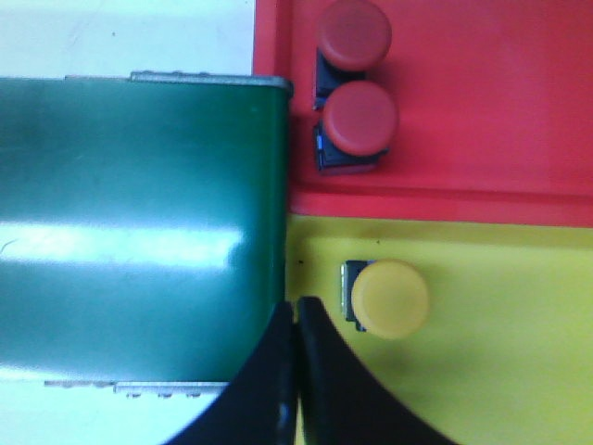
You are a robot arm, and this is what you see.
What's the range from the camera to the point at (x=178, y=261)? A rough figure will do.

22 cm

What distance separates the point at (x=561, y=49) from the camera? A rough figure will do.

32 cm

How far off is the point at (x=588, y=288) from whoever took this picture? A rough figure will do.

30 cm

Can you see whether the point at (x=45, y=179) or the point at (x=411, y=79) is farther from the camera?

The point at (x=411, y=79)

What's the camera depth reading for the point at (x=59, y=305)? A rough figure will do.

22 cm

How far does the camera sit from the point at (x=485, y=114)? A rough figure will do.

31 cm

